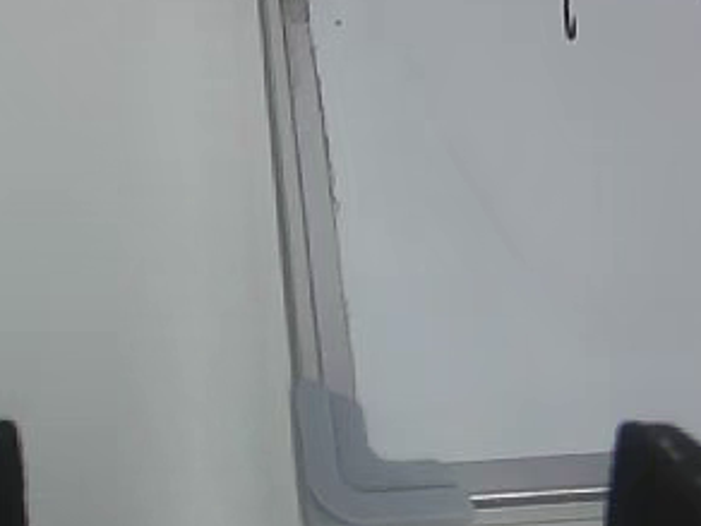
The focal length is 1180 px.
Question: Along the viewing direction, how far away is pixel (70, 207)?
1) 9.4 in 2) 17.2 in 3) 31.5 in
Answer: 2) 17.2 in

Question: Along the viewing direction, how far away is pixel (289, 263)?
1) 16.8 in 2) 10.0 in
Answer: 1) 16.8 in

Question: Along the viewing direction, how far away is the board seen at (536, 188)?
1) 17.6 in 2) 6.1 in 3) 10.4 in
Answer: 1) 17.6 in

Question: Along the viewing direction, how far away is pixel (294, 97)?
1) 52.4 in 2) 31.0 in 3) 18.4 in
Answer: 3) 18.4 in

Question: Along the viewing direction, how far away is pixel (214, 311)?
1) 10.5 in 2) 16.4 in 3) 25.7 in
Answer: 2) 16.4 in

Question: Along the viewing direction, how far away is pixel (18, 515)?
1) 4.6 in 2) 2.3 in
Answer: 1) 4.6 in

